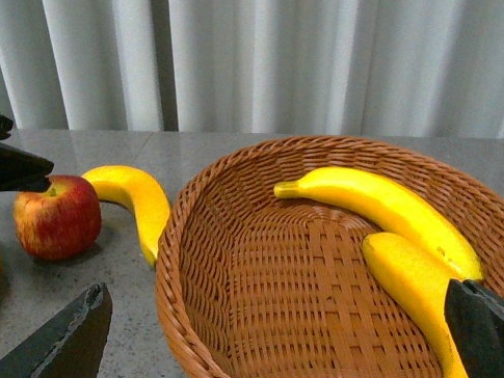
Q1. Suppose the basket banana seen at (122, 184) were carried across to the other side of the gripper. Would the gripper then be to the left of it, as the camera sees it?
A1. yes

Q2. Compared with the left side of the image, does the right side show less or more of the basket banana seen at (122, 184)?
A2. less

